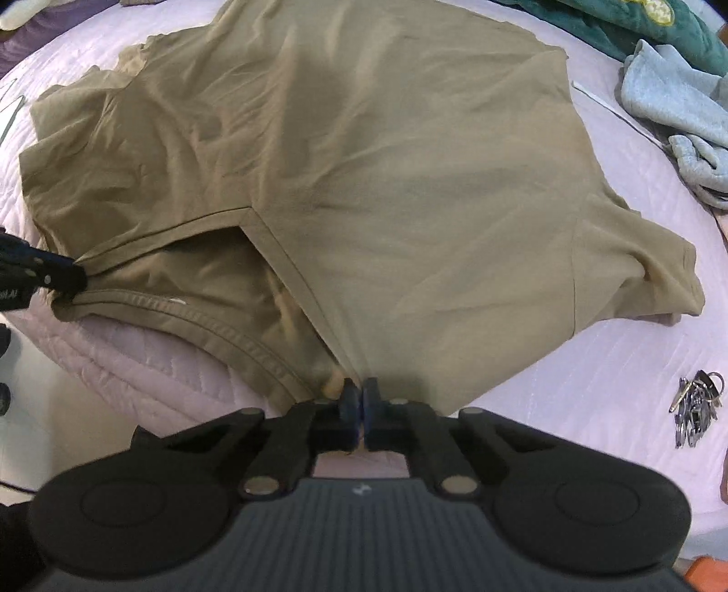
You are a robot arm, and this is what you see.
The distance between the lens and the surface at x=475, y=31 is 30.4 cm.
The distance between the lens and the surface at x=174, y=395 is 15.0 cm.
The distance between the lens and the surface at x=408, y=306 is 14.9 cm.
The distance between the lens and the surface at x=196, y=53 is 20.4 cm.
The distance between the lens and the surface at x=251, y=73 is 19.9 cm.
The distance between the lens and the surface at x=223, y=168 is 16.9 cm.
